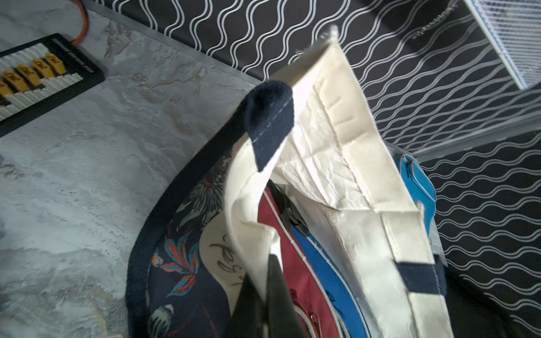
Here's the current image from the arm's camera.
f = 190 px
From the viewpoint of this photo, the spot at pixel (x=444, y=135) is 27.0 in away.
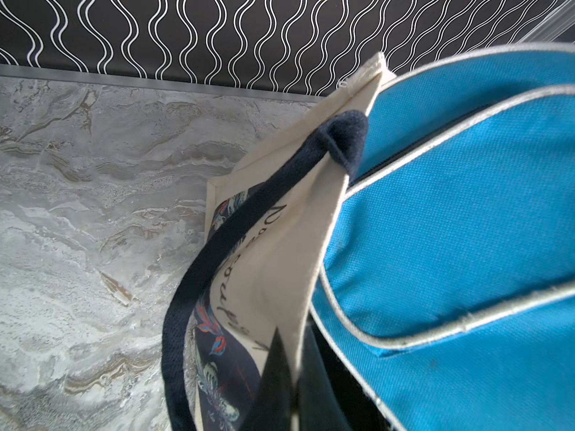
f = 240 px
From the viewpoint of this photo, the spot at pixel (x=79, y=75) is 14.9 in away.
